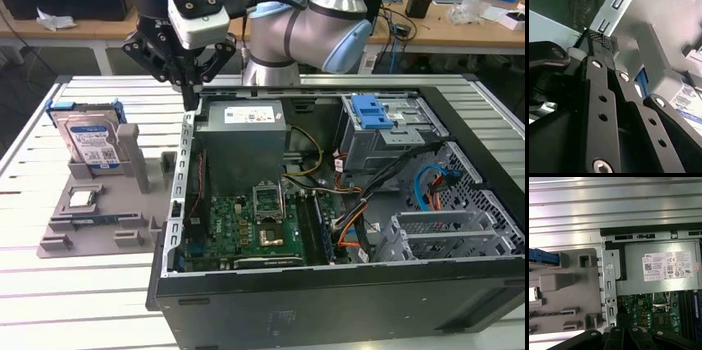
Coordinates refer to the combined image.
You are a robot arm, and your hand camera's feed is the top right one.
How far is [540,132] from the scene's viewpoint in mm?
78

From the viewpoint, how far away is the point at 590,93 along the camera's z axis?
0.096 m

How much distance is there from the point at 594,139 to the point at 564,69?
46 mm

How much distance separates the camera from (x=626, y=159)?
3.44 inches

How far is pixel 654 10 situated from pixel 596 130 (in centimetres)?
31.2

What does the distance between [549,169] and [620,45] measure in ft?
1.097

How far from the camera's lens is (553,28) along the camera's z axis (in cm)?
20.5

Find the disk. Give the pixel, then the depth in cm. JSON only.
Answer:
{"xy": [693, 103], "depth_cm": 36.7}

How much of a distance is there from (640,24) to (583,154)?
0.325 meters

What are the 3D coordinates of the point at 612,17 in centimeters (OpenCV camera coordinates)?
(-0.2, -5.2, 18.8)

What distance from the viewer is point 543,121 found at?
0.275 feet

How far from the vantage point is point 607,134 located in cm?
8.2

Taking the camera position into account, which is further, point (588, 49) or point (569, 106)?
point (588, 49)

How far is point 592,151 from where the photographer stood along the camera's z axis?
72 mm

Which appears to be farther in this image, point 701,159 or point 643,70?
point 643,70

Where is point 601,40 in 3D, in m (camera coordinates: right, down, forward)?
(-0.009, -0.030, 0.165)

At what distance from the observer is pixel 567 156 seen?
0.076m

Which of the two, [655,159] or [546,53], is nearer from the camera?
[655,159]
